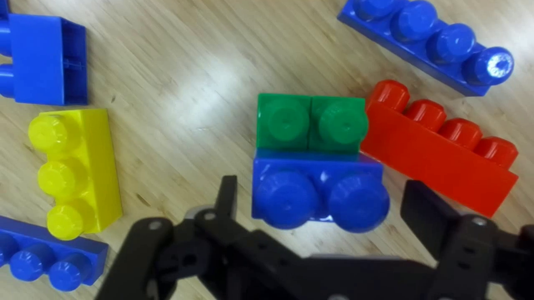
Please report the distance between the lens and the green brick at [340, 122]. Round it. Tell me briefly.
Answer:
17 centimetres.
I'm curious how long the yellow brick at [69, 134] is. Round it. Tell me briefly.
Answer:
About 9 centimetres.
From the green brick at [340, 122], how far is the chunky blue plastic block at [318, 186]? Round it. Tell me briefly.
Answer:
Roughly 4 centimetres.
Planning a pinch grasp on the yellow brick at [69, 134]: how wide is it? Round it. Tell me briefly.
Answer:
Best guess: 6 centimetres.
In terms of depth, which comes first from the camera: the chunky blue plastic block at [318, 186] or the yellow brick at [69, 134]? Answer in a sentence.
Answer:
The chunky blue plastic block is closer to the camera.
